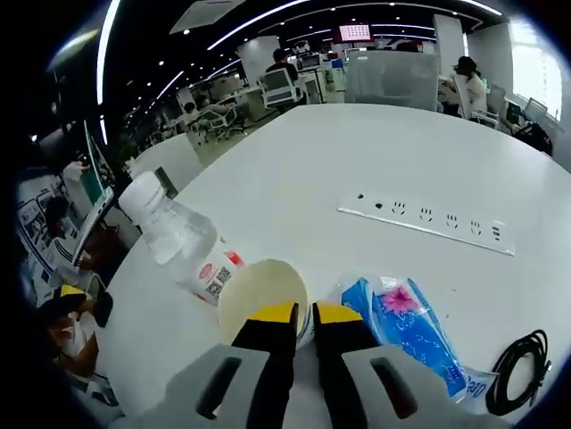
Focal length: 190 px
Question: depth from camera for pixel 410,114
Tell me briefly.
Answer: Estimated at 51.6 cm.

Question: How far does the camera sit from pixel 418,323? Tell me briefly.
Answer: Pixel 418,323 sits about 12.8 cm away.

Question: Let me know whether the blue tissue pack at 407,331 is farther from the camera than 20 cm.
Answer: No.

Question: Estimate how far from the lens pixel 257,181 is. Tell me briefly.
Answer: About 39.5 cm from the camera.

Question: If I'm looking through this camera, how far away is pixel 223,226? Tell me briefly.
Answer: It's 32.3 cm away.

